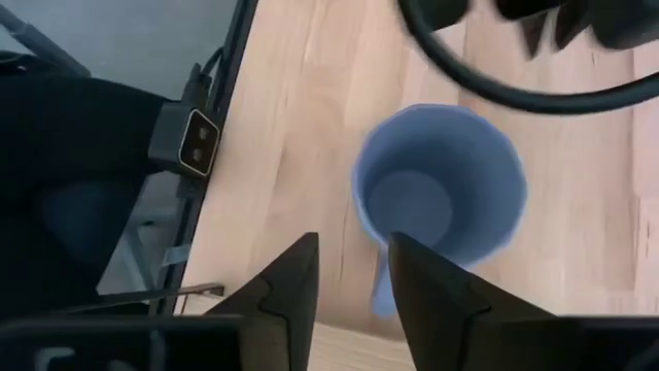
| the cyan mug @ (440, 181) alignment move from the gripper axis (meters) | 0.076 right, 0.031 down |
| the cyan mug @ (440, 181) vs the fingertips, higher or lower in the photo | higher |
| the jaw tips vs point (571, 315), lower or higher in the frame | higher |
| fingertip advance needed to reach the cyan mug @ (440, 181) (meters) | 0.150 |
